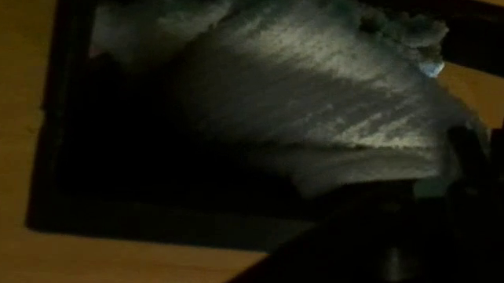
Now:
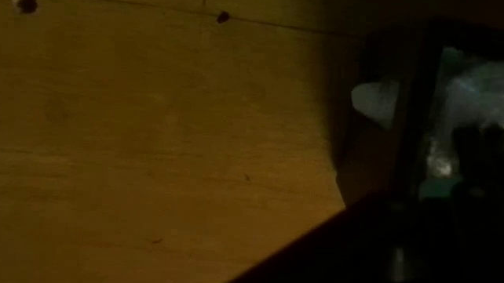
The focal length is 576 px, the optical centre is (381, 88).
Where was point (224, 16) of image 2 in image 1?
out of view
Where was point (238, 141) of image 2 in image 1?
[15, 89]
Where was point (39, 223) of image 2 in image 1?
out of view
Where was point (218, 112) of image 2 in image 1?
out of view
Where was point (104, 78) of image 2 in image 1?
out of view
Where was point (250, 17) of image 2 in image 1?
out of view
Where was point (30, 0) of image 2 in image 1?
out of view
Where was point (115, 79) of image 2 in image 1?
out of view
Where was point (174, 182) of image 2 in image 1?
out of view
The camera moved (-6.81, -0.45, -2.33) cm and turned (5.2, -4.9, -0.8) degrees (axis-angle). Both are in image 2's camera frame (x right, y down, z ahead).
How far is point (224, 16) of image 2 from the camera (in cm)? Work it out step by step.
In image 1: out of view, so can't triangulate
Depth ≈ 28.7 cm
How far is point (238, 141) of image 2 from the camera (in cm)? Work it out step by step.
In image 1: (15, 89)
Lens distortion: small
With the camera's turn undone = (15, 89) rotated by (-5.2, 4.9, 0.8) degrees = (79, 136)
Parallax in x = 79 - 238 = -159 px
Pixels from centre = 79 - 381 = -302 px
Depth = (focal length * move right - pixels from centre * move ahead) / parallax = (576 * (-6.81) - (-302) * (-2.33)) / (-159) = (-3922.56 - 703.66) / (-159) = -4626.22 / (-159) = 29.1 cm
